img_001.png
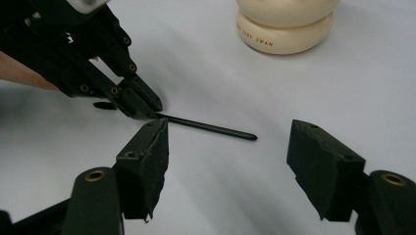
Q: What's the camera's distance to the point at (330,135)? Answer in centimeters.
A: 8.2
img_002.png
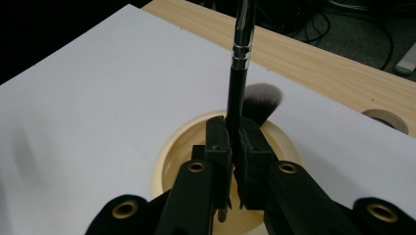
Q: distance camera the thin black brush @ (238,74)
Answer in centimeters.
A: 8.1
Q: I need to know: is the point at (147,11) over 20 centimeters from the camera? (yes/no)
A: yes
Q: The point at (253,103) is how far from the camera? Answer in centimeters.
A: 11.0
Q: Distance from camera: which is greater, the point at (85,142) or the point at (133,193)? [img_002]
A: point at (85,142)
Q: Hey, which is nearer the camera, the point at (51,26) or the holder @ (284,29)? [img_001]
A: point at (51,26)
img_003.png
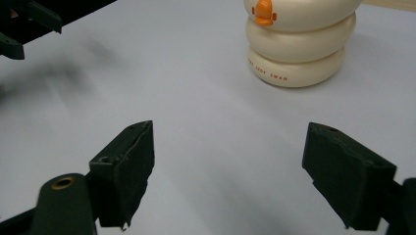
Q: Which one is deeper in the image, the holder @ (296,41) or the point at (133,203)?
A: holder @ (296,41)
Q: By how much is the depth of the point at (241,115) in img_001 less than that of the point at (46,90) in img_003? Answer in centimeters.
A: 13.9
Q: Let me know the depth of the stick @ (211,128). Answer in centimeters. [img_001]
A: 18.9
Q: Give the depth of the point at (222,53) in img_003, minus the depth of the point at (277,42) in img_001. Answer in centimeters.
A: 8.4
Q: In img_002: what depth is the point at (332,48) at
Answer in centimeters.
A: 125.9
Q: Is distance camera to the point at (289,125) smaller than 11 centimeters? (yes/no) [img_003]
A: no
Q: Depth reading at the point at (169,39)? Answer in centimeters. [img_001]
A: 27.6
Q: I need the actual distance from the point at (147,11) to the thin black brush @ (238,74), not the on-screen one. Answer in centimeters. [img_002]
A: 52.9
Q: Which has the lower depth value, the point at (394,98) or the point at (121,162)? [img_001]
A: point at (121,162)
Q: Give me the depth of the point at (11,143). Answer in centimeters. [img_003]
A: 27.0
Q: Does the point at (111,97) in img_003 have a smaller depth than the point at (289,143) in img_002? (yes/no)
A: no
